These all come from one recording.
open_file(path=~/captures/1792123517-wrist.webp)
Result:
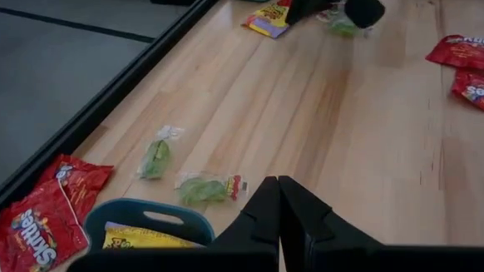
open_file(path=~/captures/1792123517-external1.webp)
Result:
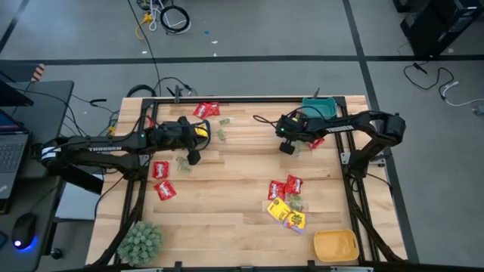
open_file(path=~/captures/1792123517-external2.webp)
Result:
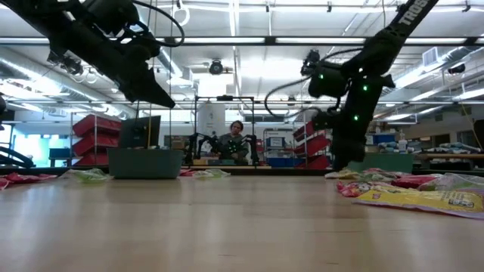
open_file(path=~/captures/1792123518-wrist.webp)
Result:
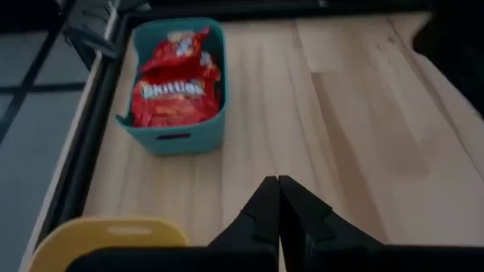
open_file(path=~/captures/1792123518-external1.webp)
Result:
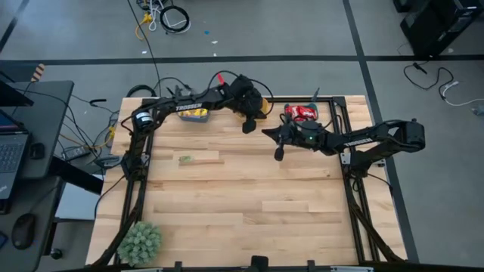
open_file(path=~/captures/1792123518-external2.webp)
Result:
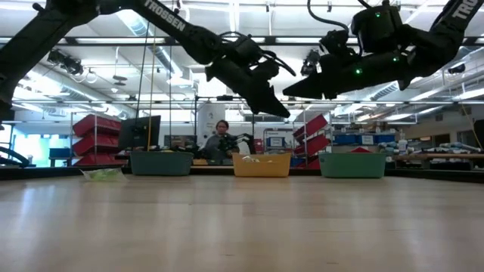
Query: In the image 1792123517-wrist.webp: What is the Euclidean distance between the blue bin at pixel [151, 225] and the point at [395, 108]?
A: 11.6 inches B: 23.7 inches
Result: A: 11.6 inches
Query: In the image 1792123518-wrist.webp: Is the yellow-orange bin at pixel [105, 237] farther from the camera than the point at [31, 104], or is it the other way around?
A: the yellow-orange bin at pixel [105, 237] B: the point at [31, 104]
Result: B: the point at [31, 104]
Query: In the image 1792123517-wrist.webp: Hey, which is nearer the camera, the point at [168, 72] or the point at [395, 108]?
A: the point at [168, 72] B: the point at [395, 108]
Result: B: the point at [395, 108]
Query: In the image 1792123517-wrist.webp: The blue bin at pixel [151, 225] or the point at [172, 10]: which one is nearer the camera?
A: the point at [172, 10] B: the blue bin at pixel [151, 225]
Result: B: the blue bin at pixel [151, 225]
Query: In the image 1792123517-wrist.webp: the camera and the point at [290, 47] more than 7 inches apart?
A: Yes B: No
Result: A: Yes
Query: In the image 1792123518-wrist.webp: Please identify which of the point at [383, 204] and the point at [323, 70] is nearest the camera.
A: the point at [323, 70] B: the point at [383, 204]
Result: B: the point at [383, 204]
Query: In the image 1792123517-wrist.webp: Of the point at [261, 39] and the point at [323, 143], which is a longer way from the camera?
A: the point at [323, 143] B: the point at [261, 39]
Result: B: the point at [261, 39]
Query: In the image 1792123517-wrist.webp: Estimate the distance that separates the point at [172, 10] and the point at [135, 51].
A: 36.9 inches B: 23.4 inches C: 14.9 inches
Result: B: 23.4 inches
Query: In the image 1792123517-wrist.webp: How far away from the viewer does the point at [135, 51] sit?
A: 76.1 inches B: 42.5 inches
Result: A: 76.1 inches
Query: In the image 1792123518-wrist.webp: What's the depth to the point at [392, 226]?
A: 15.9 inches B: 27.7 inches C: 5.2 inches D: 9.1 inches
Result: D: 9.1 inches
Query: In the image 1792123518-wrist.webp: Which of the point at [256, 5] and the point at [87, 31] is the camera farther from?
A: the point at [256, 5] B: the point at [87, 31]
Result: A: the point at [256, 5]
